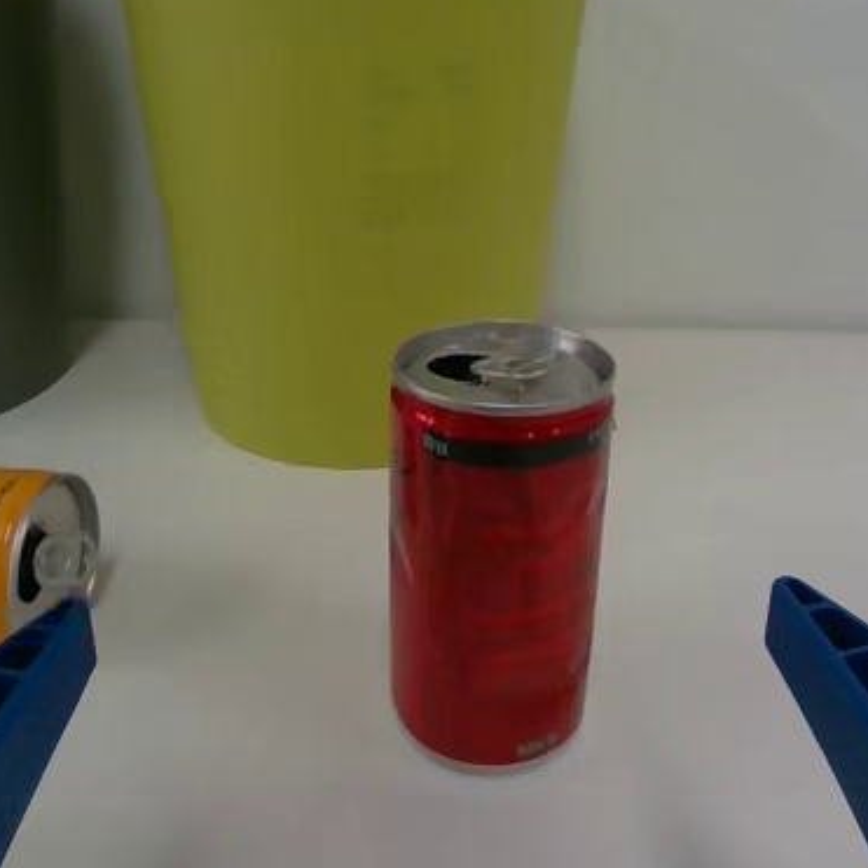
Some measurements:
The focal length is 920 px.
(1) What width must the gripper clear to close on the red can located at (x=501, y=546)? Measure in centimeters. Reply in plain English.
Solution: The estimated width of the red can located at (x=501, y=546) is 5.1 centimetres.
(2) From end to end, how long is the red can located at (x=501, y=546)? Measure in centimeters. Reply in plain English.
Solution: The actual length of the red can located at (x=501, y=546) is close to 11.3 centimetres.
